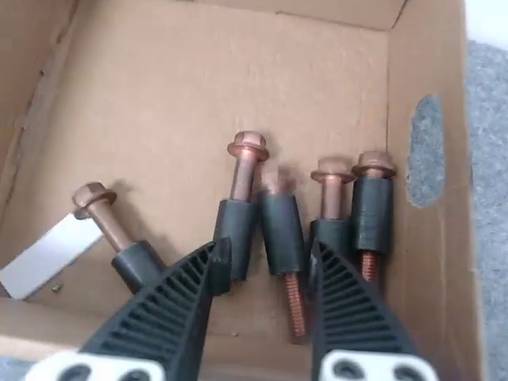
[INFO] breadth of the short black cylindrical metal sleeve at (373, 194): 0.019 meters
